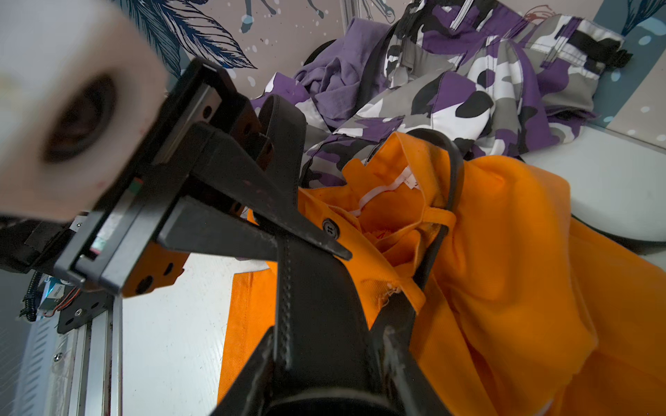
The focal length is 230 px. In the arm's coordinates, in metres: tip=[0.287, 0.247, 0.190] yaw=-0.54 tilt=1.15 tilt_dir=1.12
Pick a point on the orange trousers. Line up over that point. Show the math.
Orange trousers: at (505, 269)
Where the gripper would land: (332, 338)
Gap right in the image ~ 0.107 m
Gap up in the image ~ 0.050 m
Image right, in the arm's axes = (cos(yaw), sin(yaw)) = (cos(-0.54), sin(-0.54)) = (0.858, -0.514)
Image up, in the arm's axes = (-sin(yaw), cos(yaw)) = (0.514, 0.858)
Move = gap right * image right + gap up * image up = 0.107 * (0.858, -0.514) + 0.050 * (0.514, 0.858) = (0.118, -0.012) m
New position = tip + move = (0.287, 0.247) + (0.118, -0.012) = (0.405, 0.235) m
Length of the move = sqrt(0.118**2 + (-0.012)**2) = 0.119 m
Already lined up (within 0.02 m)? 0.119 >= 0.02, so no
